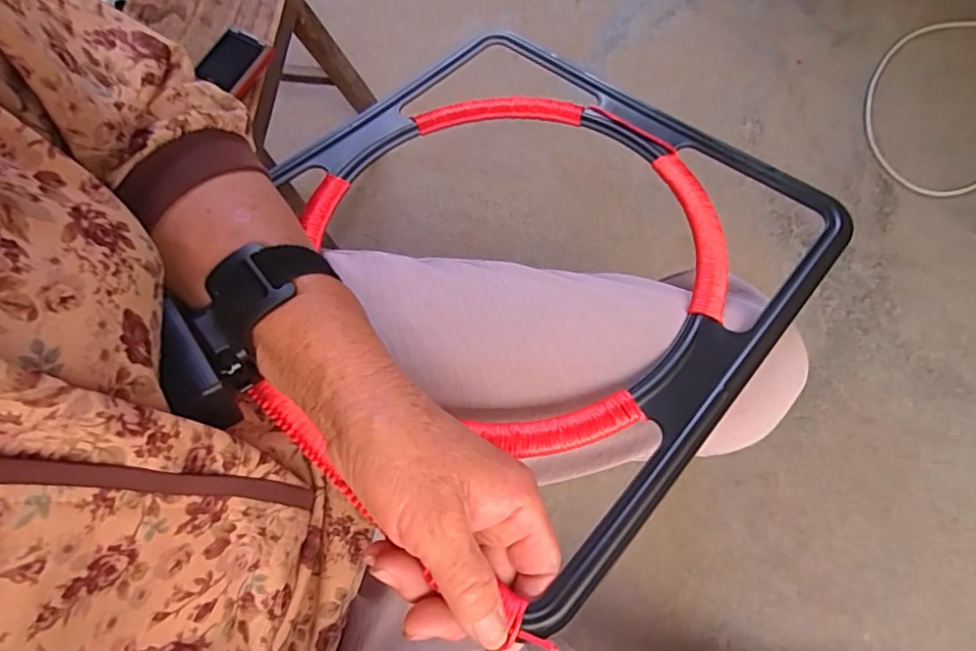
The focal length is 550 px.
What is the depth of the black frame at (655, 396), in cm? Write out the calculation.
Endpoints: (273, 166), (564, 626)
Real size ≈ 35.5 cm
Size in the image = √((564 − 273)² + (626 − 166)²) = 544 px
Depth = focal length × real size / size in the image = 550 × 35.5 / 544 = 35.9 cm
